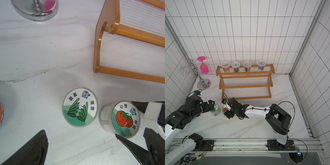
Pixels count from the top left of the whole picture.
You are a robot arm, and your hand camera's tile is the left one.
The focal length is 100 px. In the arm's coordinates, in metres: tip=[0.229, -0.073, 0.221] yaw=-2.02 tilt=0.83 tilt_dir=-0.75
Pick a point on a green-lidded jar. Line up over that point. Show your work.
Green-lidded jar: pixel (80, 107)
Spot straight below the gripper: (76, 121)
Offset right in the image ≈ 0.008 m
Offset up in the image ≈ 0.028 m
Image right, in the arm's axes = (cos(yaw), sin(yaw)) = (cos(-2.02), sin(-2.02)) = (-0.434, -0.901)
Image up, in the arm's axes = (-sin(yaw), cos(yaw)) = (0.901, -0.434)
Move = offset right × image right + offset up × image up = 0.008 × (-0.434, -0.901) + 0.028 × (0.901, -0.434) = (0.022, -0.019) m
Target = tip + move = (0.229, -0.073) + (0.022, -0.019) = (0.251, -0.092) m
Length of the move = √(0.022² + (-0.019)²) = 0.029 m
Lined up before the move (within 0.02 m)? 0.029 ≥ 0.02, so no
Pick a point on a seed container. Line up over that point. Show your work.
Seed container: pixel (125, 118)
Spot straight below the gripper: (76, 121)
Offset right in the image ≈ 0.117 m
Offset up in the image ≈ 0.004 m
Image right, in the arm's axes = (cos(yaw), sin(yaw)) = (cos(-2.02), sin(-2.02)) = (-0.434, -0.901)
Image up, in the arm's axes = (-sin(yaw), cos(yaw)) = (0.901, -0.434)
Move = offset right × image right + offset up × image up = 0.117 × (-0.434, -0.901) + 0.004 × (0.901, -0.434) = (-0.047, -0.107) m
Target = tip + move = (0.229, -0.073) + (-0.047, -0.107) = (0.182, -0.180) m
Length of the move = √((-0.047)² + (-0.107)²) = 0.117 m
Lined up before the move (within 0.02 m)? 0.117 ≥ 0.02, so no
